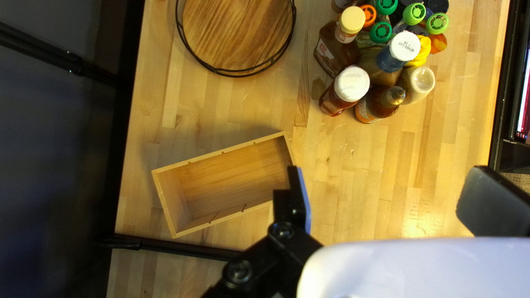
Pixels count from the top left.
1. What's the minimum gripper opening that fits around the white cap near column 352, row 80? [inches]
About 2.3in
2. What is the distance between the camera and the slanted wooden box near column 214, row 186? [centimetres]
About 61.4cm
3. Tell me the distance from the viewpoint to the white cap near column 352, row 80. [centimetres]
About 46.5cm
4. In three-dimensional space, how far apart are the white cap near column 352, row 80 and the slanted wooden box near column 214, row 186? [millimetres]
About 344mm
